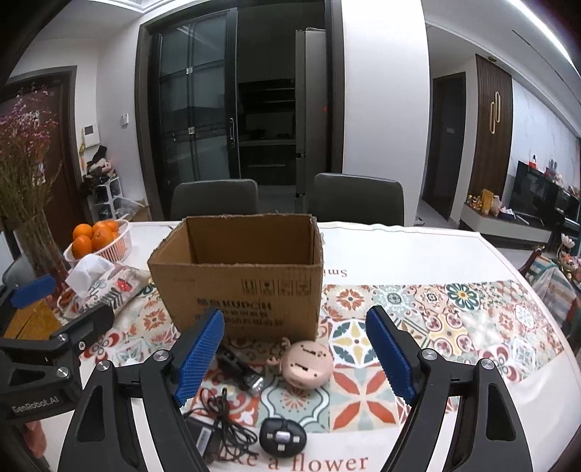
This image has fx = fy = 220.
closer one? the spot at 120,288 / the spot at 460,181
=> the spot at 120,288
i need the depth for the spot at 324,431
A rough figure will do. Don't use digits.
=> twenty centimetres
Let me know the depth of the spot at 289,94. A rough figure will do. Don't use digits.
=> two hundred seventy-one centimetres
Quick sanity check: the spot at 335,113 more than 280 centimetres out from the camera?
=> no
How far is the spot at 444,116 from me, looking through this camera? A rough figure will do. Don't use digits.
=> two hundred twenty-nine centimetres
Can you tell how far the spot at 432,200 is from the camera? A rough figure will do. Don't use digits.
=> three hundred one centimetres
